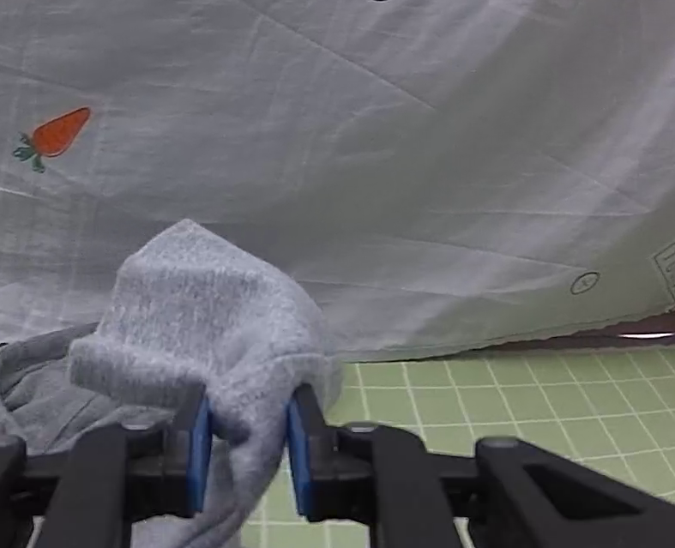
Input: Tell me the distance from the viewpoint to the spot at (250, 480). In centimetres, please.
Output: around 13.3 cm
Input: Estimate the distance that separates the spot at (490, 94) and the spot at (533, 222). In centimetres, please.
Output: around 11.0 cm
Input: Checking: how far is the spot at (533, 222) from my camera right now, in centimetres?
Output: around 49.4 cm
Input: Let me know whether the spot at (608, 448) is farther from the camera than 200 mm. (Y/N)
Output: Y
